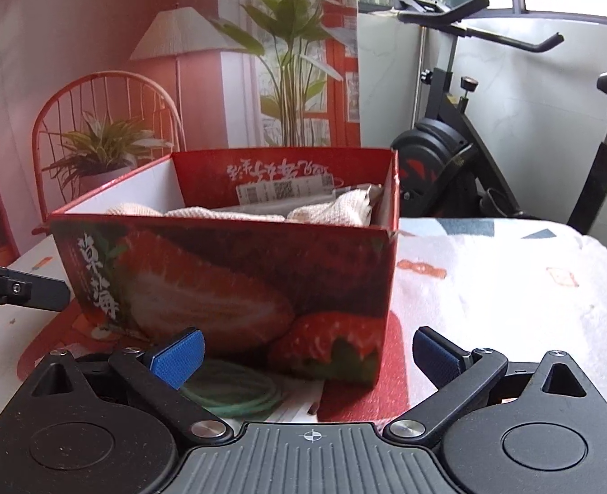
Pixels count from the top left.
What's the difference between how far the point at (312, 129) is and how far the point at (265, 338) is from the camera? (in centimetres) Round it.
66
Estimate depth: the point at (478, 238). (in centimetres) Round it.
44
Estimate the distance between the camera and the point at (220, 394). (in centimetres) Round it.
24
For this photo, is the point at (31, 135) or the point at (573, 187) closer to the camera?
point at (31, 135)
